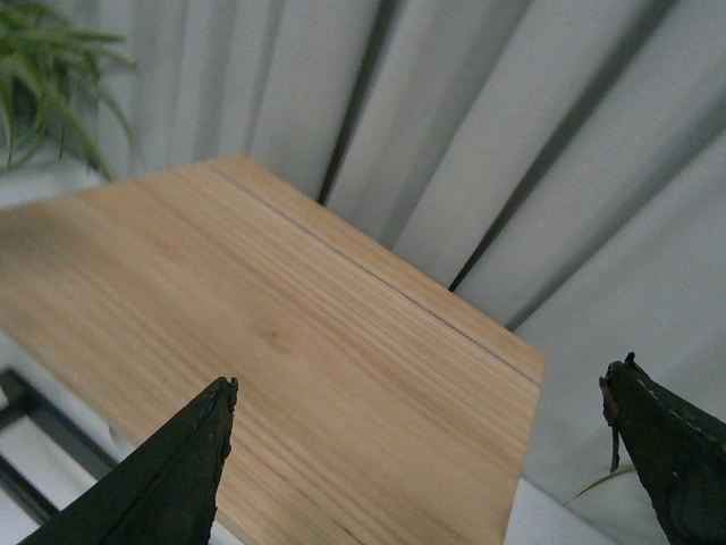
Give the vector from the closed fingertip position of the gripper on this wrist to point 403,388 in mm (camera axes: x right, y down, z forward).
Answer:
(17, 47, 182)

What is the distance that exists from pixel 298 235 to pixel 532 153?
194mm

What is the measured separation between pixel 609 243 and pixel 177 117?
0.474 metres

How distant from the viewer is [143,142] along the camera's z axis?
22.71 inches

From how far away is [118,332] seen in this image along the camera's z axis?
0.234 meters

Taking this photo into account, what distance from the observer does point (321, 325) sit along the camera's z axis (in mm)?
297

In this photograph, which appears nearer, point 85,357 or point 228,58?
point 85,357

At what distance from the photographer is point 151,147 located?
574 millimetres

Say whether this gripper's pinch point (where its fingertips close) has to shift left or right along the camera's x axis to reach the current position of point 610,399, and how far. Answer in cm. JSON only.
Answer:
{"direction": "right", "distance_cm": 4.7}

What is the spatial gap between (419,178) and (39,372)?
318 mm

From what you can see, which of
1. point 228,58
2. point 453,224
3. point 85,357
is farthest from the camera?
point 228,58

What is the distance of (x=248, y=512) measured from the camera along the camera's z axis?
0.192 m

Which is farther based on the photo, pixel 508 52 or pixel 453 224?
pixel 453 224

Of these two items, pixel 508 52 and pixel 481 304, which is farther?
pixel 481 304

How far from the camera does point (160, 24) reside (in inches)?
18.71

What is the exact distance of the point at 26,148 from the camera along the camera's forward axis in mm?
630

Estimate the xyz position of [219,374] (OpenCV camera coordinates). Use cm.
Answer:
(-7.6, 5.1, 23.9)

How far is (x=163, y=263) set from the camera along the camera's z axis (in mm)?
284

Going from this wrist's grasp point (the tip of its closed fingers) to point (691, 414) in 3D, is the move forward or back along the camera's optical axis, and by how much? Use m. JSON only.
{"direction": "back", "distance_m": 0.021}

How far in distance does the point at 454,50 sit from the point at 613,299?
9.51 inches

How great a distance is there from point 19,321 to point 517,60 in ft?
1.125

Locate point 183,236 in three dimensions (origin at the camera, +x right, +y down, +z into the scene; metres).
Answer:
(-0.125, -0.029, 0.312)

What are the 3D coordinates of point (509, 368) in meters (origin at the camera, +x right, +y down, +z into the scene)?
(0.111, 0.068, 0.341)

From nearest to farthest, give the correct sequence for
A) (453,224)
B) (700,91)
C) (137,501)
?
(137,501)
(700,91)
(453,224)

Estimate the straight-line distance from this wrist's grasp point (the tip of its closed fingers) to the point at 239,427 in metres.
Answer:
0.147

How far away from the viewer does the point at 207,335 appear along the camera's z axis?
25.6 cm

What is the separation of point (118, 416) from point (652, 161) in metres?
0.363
